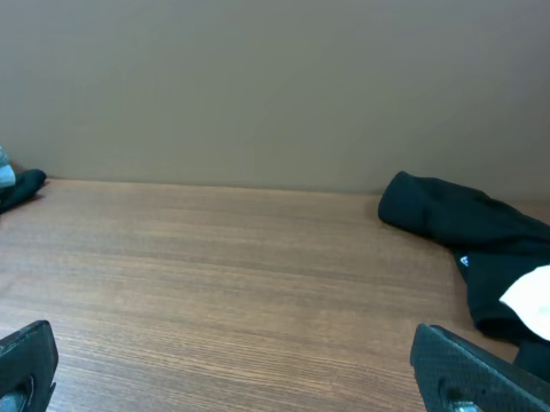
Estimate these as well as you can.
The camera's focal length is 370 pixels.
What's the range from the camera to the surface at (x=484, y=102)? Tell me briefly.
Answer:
The z-distance from the camera to the surface at (x=484, y=102) is 53.7 cm.
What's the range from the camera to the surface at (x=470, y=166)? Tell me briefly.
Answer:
The z-distance from the camera to the surface at (x=470, y=166) is 58.3 cm.
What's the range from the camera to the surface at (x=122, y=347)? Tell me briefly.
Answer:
The z-distance from the camera to the surface at (x=122, y=347) is 32.5 cm.
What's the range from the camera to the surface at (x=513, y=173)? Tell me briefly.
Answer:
The z-distance from the camera to the surface at (x=513, y=173) is 58.0 cm.
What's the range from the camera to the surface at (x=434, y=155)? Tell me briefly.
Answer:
The z-distance from the camera to the surface at (x=434, y=155) is 58.2 cm.
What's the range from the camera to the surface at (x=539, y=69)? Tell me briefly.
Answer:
The z-distance from the camera to the surface at (x=539, y=69) is 51.1 cm.
